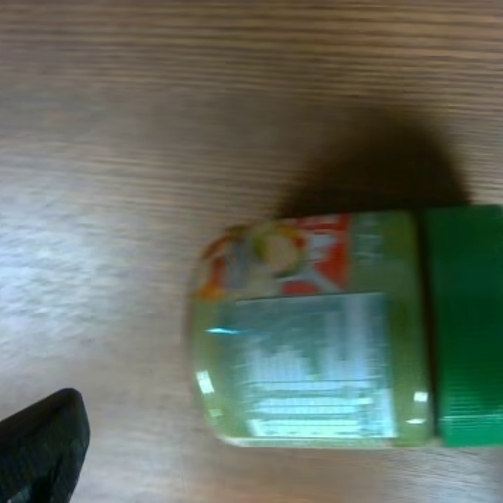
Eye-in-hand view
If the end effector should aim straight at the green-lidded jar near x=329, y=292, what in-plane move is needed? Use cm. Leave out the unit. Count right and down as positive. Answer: [0.5, -1.6]
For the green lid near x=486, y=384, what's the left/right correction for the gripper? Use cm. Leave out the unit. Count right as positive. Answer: 4.0
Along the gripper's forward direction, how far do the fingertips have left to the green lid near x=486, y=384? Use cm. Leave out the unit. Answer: 0.9
